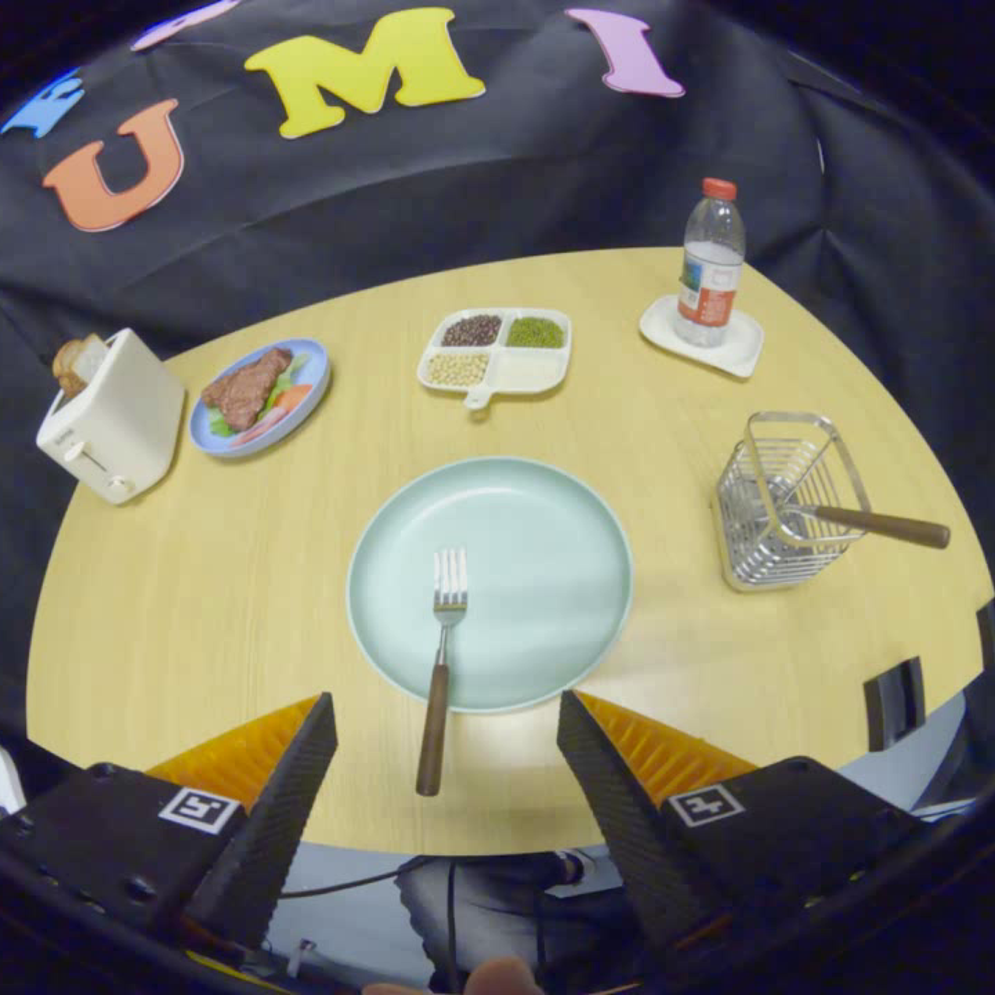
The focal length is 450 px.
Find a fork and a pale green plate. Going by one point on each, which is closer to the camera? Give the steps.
Fork: at (441, 651), depth ≈ 28.0 cm
Pale green plate: at (556, 553), depth ≈ 31.1 cm
Depths: 28.0 < 31.1
Answer: fork
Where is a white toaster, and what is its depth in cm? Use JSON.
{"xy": [114, 415], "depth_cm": 36.9}
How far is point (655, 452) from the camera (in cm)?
35.1
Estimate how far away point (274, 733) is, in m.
0.11
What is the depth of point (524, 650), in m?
0.28
